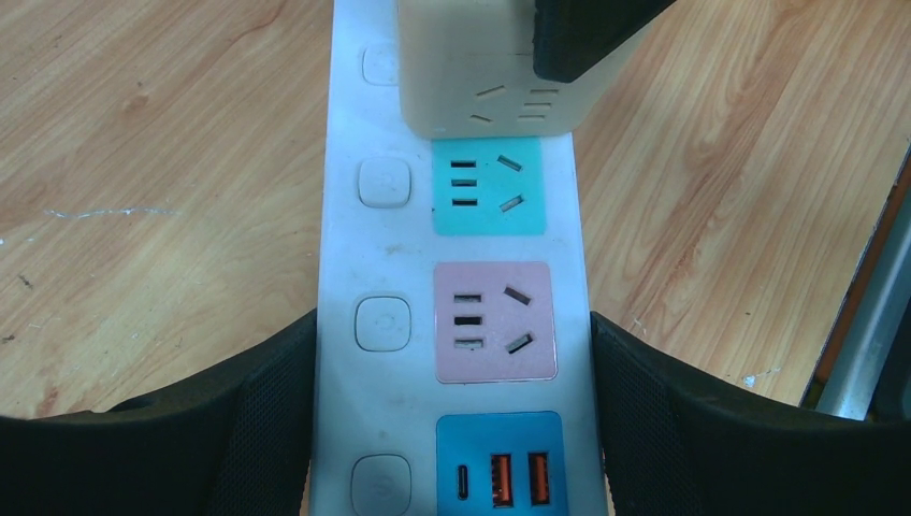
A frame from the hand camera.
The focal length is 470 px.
Q1. Of the beige plug and the socket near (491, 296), which one is farther from the gripper's fingertips?
A1. The beige plug.

Q2. With respect to the image's vertical axis, is the white power strip displaced down or up from the beige plug?
A2. Down.

